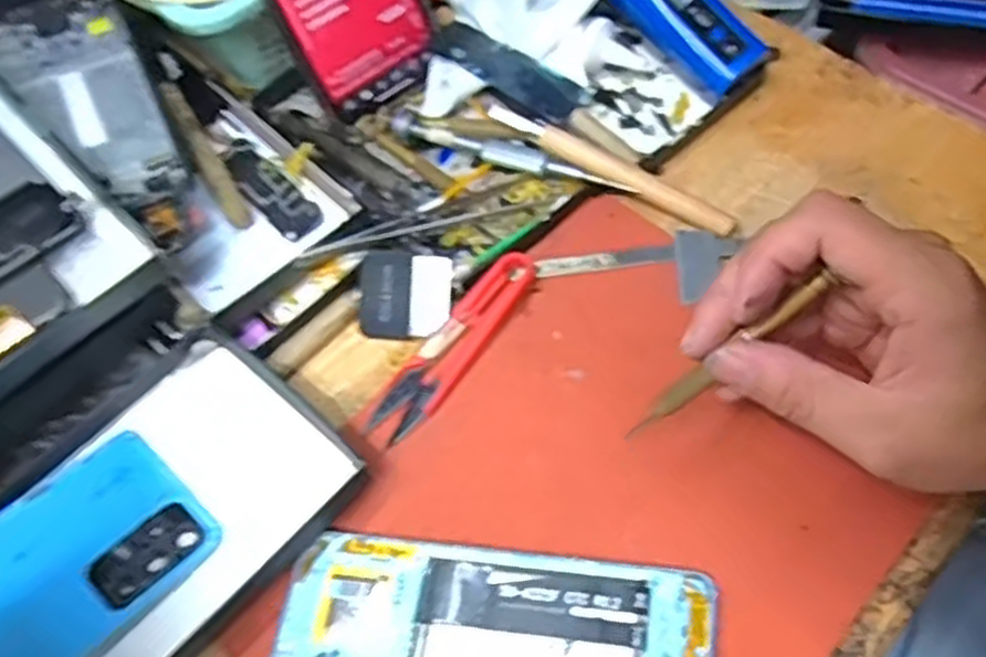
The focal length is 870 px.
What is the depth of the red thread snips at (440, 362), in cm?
37.6
